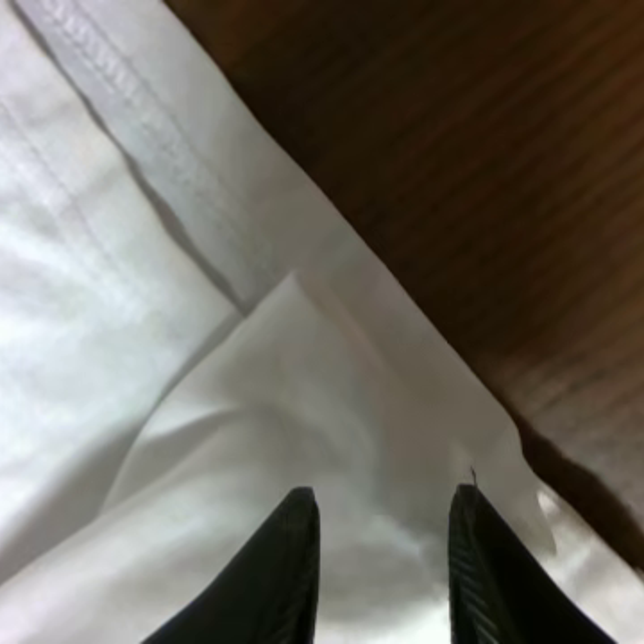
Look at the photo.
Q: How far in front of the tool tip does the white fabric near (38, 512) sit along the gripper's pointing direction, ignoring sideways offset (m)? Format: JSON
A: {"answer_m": 0.031}
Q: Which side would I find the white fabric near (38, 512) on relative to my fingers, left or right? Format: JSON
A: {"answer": "left"}
